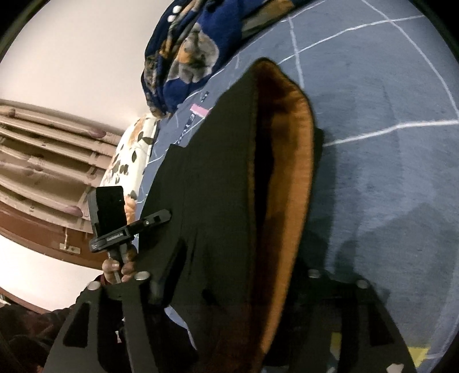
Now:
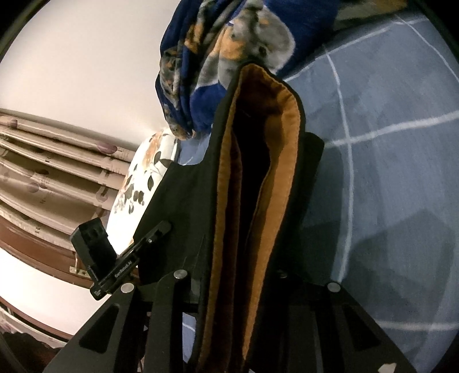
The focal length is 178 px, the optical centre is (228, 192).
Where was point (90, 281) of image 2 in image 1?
[78, 256]
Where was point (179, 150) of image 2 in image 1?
[158, 129]
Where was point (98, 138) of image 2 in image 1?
[89, 124]
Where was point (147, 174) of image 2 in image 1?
[132, 150]
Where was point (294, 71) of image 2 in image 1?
[222, 67]
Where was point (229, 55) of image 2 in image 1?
[183, 60]
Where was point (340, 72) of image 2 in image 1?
[239, 63]
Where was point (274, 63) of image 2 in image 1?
[210, 63]
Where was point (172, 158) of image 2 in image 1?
[152, 136]
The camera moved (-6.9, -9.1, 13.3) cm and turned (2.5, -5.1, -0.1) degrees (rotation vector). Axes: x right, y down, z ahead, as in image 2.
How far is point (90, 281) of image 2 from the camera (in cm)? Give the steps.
In image 1: (78, 256)
Lens distortion: too large to triangulate
Depth ≈ 80.4 cm
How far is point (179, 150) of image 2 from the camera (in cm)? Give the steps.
In image 1: (158, 129)
Lens distortion: too large to triangulate
Depth ≈ 60.7 cm
